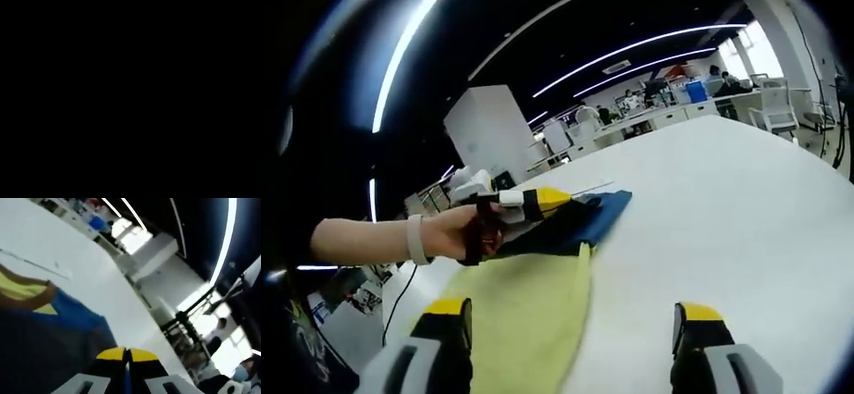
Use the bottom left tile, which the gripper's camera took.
Less than 8 meters from the camera: is that where the spot at pixel (161, 249) is?
=> Yes
Less than 4 meters from the camera: is that where the spot at pixel (100, 222) is?
=> Yes
Less than 0.3 meters from the camera: is that where the spot at pixel (89, 302) is?
=> Yes
Less than 0.3 meters from the camera: is that where the spot at pixel (59, 229) is?
=> No
Less than 5 meters from the camera: is that where the spot at pixel (145, 251) is?
=> Yes
Less than 0.9 meters from the camera: is that where the spot at pixel (89, 262) is?
=> Yes
How far is the spot at pixel (59, 261) from where the picture was taken?
=> 0.226 meters
